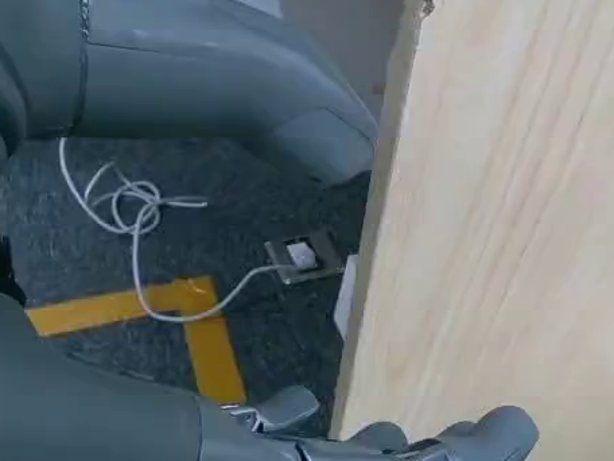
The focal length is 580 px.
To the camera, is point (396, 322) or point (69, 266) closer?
point (396, 322)

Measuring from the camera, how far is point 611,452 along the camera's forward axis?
1.942 ft

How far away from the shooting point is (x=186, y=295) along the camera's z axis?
37.95 inches

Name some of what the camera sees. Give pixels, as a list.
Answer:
- cable (147, 214)

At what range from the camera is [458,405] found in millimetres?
373

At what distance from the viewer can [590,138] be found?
0.245m

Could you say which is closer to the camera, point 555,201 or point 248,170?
point 555,201

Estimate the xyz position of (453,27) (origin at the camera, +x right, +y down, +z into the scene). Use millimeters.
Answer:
(47, -65, 188)

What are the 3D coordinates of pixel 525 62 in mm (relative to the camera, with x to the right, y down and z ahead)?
(79, -61, 206)

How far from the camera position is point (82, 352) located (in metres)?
0.871

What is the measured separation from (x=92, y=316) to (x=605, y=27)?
0.859 metres

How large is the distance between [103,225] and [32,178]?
0.600 ft

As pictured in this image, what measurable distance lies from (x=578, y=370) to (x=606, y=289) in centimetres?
9.7

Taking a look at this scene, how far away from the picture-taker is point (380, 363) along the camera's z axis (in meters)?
0.305

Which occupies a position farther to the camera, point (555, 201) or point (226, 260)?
point (226, 260)

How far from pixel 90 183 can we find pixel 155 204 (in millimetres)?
123

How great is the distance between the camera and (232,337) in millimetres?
916

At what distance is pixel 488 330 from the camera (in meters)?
0.324
